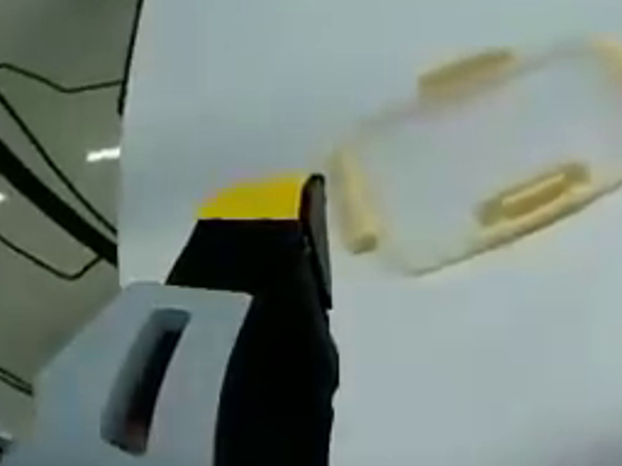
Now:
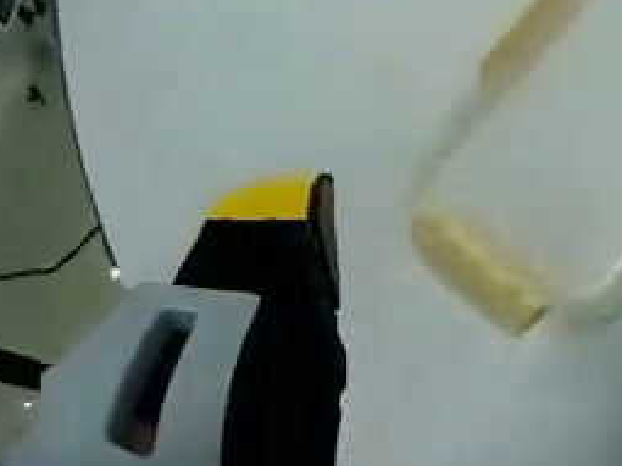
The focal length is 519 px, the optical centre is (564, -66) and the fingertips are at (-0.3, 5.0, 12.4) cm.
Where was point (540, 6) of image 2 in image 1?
[473, 60]
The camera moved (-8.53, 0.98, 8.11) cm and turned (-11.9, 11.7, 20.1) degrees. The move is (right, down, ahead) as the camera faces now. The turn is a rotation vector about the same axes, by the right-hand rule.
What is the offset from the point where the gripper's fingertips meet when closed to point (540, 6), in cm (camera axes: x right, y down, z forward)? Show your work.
Same point in image 1: (473, 60)
Lens distortion: small
Without the rotation = (473, 60) rotated by (11.9, -11.7, -20.1) degrees = (397, -3)
Disparity in x = 397 - 540 = -143 px
Pixels from centre = 397 - 564 = -167 px
Depth = (focal length × move right - pixels from centre × move ahead) / disparity = (519 × (-8.53) - (-167) × 8.11) / (-143) = (-4427.07 - (-1354.37)) / (-143) = -3072.7 / (-143) = 21.5 cm
Right of the camera = (x - centre x) × depth / focal length = (540 - 564) × 21.5 / 519 = -1.0 cm
Down from the camera = (y - centre y) × depth / focal length = (6 - (-66)) × 21.5 / 519 = 3.0 cm
From the fingertips = (right, down, depth) - fingertips = (-1.0, 3.0, 21.5) - (-0.3, 5.0, 12.4) = (-0.7, -2.0, 9.1) cm
Would closing now pinch that exact spot? no
